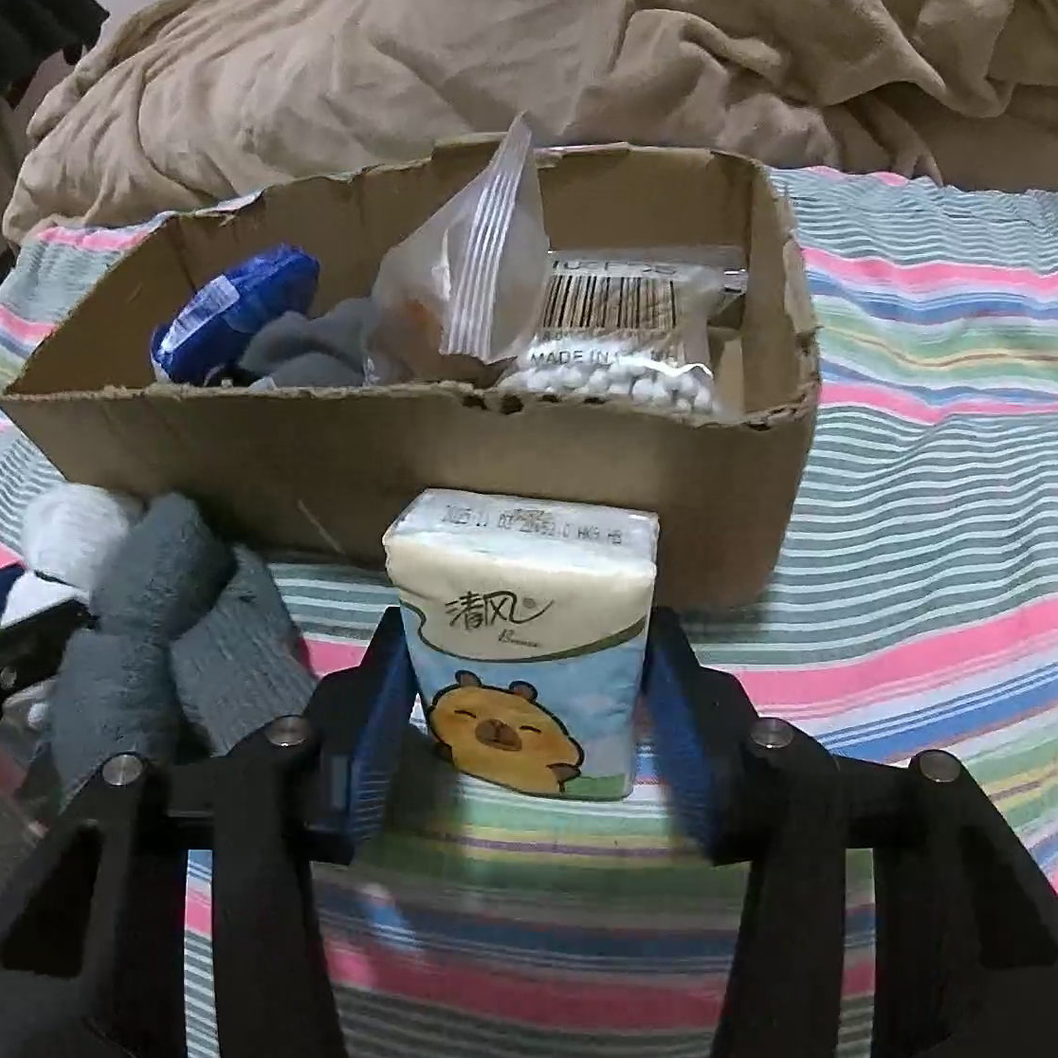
Does the tissue pack at (528, 645) measure less than 0.9 inches in width?
[a] Yes
[b] No
[b] No
Taking the tissue pack at (528, 645) as the fixed target, in which direction, right or left, must the blue packet travel within the frame?
[a] left
[b] right
[b] right
What is the depth of the tissue pack at (528, 645) relative to the blue packet, as seen from the camera: farther or closer?
[a] farther
[b] closer
[b] closer
Moving the cotton swab pack at (623, 332) toward the blue packet: is that a move to the left or to the right in this view?
[a] left
[b] right
[a] left
If the tissue pack at (528, 645) were pushed to the cotton swab pack at (623, 332), would it move closer to the viewer or farther from the viewer?
[a] farther
[b] closer
[a] farther
To get the tissue pack at (528, 645) to the blue packet, which way does it have to go in the frame: down or up?
[a] up
[b] down
[a] up
